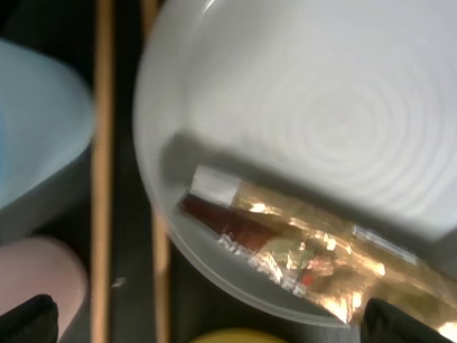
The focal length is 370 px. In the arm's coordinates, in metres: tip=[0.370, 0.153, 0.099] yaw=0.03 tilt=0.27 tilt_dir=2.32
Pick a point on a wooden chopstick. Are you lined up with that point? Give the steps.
Wooden chopstick: at (102, 154)
Going straight down, the gripper lands at: (237, 224)
Offset right in the image ~ -0.076 m
Offset up in the image ~ 0.025 m
Image right, in the arm's axes = (cos(yaw), sin(yaw)) = (cos(0.03), sin(0.03)) = (1.000, 0.030)
Image up, in the arm's axes = (-sin(yaw), cos(yaw)) = (-0.030, 1.000)
Move = offset right * image right + offset up * image up = -0.076 * (1.000, 0.030) + 0.025 * (-0.030, 1.000) = (-0.077, 0.023) m
Goal = tip + move = (0.370, 0.153) + (-0.077, 0.023) = (0.293, 0.176) m
Distance to move = sqrt((-0.077)**2 + 0.023**2) = 0.080 m
Lined up (within 0.02 m)? 0.080 >= 0.02, so no
